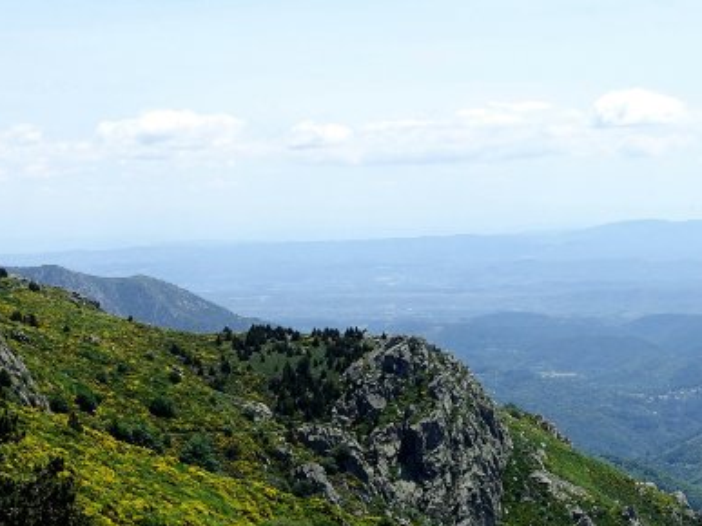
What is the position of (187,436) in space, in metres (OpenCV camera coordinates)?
(-12.69, 13.64, 77.58)

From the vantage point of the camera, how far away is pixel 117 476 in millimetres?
50833

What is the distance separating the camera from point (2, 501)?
69.4 feet

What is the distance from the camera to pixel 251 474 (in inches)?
2970

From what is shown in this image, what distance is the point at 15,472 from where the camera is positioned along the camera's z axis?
126 feet

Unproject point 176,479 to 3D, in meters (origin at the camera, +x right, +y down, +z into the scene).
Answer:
(-10.15, 12.77, 58.08)

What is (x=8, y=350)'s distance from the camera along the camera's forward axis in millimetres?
77138

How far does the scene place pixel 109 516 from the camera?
40.1m

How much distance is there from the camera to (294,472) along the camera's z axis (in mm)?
79019

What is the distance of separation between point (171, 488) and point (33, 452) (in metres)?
9.39

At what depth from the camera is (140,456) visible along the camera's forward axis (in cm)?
6100

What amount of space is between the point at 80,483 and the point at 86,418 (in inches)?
1013

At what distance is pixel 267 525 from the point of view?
57.8 m

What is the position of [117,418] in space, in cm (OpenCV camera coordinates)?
(-1687, 1133, 7207)
